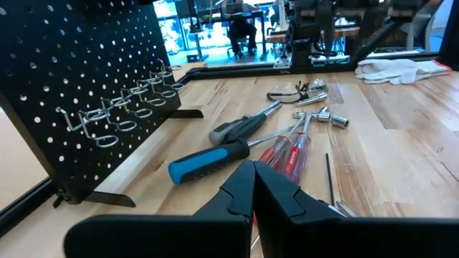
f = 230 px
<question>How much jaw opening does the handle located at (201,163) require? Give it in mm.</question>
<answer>To fit around the handle located at (201,163), the fingers should spread 34mm.</answer>
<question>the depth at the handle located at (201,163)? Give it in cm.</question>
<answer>The distance between the lens and the handle located at (201,163) is 33.0cm.</answer>
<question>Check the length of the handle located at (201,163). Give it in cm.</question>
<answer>The object referred to as the handle located at (201,163) is roughly 12.7cm long.</answer>
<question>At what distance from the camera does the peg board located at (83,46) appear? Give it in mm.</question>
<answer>The camera is separated from the peg board located at (83,46) by 300mm.</answer>
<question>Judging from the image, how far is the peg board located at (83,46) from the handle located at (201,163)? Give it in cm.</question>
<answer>Straight-line distance, the peg board located at (83,46) to the handle located at (201,163): 22.0cm.</answer>
